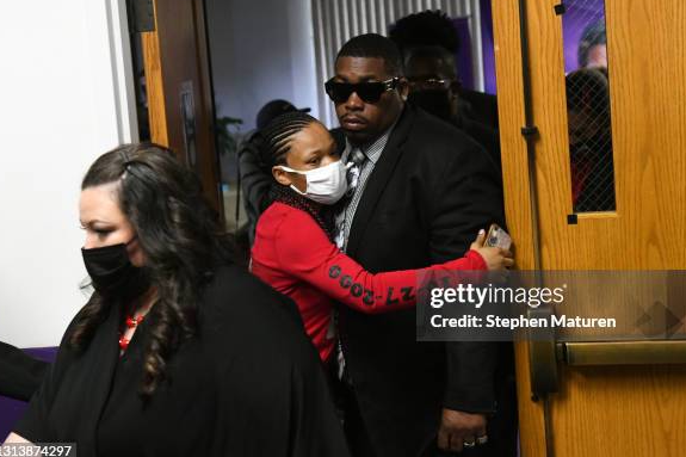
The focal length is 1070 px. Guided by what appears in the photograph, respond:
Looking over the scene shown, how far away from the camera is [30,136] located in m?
3.29

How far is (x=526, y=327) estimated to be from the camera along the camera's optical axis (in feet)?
9.81

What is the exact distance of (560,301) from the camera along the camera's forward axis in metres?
2.98

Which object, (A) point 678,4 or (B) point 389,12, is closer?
(A) point 678,4

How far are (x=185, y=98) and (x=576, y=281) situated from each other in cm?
151

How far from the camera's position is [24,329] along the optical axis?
337 centimetres

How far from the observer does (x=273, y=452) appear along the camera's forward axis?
2120 mm

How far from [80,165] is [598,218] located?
154 centimetres

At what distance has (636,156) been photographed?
2.86 meters

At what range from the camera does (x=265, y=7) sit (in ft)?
31.8

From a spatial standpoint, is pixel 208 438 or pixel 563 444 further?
pixel 563 444

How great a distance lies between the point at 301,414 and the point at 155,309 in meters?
0.36

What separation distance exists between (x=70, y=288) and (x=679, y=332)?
71.3 inches

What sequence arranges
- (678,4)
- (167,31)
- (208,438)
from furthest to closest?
(167,31) → (678,4) → (208,438)

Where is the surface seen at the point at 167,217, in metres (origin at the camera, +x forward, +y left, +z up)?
(2.15, 0.35, 0.02)

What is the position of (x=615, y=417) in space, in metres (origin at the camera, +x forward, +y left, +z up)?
(3.01, -0.76, -0.53)

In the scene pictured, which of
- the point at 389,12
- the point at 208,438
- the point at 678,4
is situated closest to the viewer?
the point at 208,438

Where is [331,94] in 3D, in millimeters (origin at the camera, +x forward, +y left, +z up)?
(3001, 33, 373)

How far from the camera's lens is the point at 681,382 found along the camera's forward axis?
296 cm

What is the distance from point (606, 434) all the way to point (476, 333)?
482 millimetres

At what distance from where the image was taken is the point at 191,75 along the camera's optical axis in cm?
382

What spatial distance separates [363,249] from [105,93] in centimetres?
94
